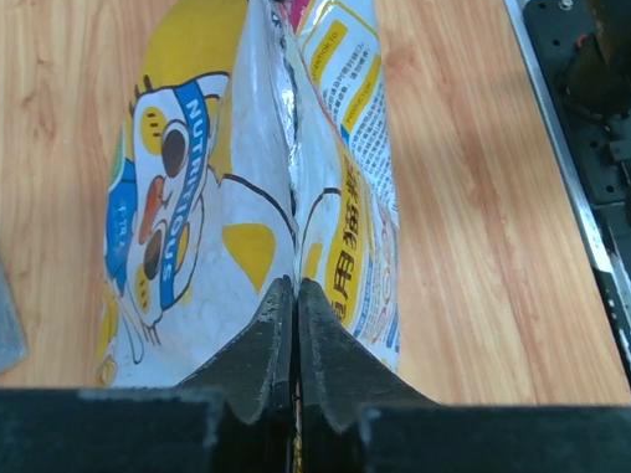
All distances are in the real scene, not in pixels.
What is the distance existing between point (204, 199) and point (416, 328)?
268 millimetres

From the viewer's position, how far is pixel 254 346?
0.318 feet

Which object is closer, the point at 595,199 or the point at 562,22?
the point at 595,199

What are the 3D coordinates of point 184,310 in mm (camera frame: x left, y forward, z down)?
(46, 189, 26)

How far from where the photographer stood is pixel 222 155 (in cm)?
16.6

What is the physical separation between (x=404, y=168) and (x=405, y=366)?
0.16 metres

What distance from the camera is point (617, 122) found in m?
0.44

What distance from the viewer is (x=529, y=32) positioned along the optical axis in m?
0.48

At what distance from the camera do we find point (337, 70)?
23.3 centimetres

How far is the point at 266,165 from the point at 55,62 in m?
0.42

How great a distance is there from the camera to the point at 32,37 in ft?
1.60

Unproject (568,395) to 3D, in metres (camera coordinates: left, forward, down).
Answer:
(-0.184, 0.395, 0.116)

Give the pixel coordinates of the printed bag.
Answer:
(200,174)

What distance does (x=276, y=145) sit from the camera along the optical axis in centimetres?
15.3

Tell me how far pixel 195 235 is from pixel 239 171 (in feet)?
0.12

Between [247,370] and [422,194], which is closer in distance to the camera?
[247,370]

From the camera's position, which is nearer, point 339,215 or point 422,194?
point 339,215

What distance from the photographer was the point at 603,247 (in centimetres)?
42.8
